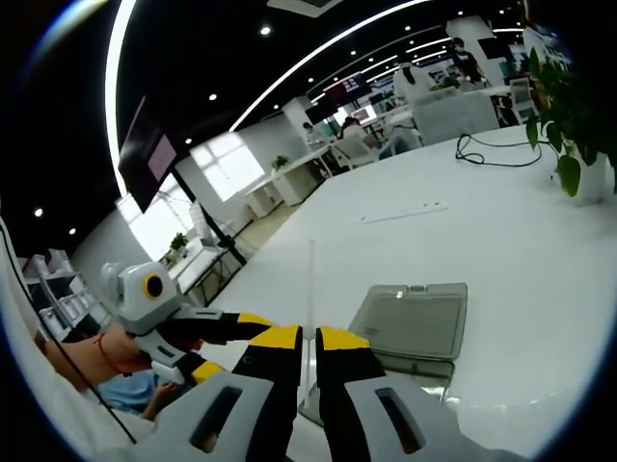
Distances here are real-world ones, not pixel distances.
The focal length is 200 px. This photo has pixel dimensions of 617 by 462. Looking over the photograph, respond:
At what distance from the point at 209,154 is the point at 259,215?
2.204m

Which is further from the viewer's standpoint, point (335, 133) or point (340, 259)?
point (335, 133)

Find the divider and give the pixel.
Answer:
(310, 280)

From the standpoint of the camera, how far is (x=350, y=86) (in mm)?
2086

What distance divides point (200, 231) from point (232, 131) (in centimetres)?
546.4

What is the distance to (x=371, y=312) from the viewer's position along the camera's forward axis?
292 millimetres

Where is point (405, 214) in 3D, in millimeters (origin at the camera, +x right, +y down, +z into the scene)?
(256, -57, 499)

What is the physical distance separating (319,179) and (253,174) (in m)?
2.082

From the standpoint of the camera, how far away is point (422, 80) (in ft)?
4.539

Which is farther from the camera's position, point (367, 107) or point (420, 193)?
point (367, 107)

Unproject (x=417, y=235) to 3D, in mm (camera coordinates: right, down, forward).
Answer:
(241, -1, 407)

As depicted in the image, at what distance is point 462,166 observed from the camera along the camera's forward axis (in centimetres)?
50.9

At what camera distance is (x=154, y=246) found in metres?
3.681

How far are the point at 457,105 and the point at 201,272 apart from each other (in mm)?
1447

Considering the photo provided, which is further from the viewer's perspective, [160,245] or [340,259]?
[160,245]

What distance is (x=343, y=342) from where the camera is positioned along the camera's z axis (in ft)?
0.295

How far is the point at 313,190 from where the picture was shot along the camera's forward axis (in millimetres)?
4331

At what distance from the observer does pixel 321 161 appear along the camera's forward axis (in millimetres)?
3884
